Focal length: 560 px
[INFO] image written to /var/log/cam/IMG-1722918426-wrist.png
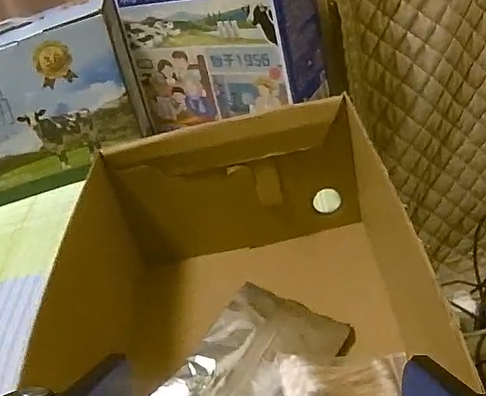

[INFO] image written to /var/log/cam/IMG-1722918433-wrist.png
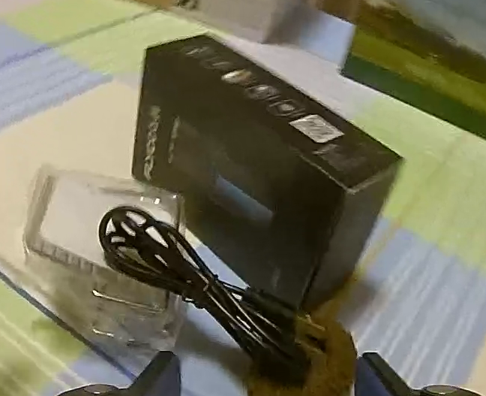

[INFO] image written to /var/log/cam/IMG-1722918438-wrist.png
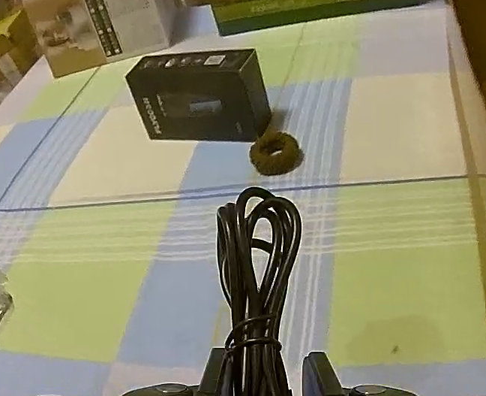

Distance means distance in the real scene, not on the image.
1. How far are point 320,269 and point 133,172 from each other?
0.241 m
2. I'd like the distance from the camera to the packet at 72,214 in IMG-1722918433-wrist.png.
0.217 m
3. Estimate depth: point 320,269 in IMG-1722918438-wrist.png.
0.402 m
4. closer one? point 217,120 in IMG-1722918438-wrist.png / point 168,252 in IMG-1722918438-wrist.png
point 168,252 in IMG-1722918438-wrist.png
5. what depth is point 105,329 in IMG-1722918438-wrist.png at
0.405 m
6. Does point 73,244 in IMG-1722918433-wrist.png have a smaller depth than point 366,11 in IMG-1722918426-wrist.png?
yes
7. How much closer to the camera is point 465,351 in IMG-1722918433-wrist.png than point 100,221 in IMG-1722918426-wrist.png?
0.181 m
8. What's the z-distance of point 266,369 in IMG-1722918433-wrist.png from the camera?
0.202 m
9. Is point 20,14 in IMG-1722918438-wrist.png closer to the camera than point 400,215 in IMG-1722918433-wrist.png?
no
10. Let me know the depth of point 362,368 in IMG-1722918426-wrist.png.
0.354 m
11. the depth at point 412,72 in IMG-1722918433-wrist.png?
0.440 m
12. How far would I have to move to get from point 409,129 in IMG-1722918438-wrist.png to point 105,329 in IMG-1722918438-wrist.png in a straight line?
0.318 m
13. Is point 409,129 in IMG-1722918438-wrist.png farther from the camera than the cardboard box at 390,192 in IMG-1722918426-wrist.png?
yes
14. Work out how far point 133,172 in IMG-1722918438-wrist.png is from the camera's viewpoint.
0.558 m
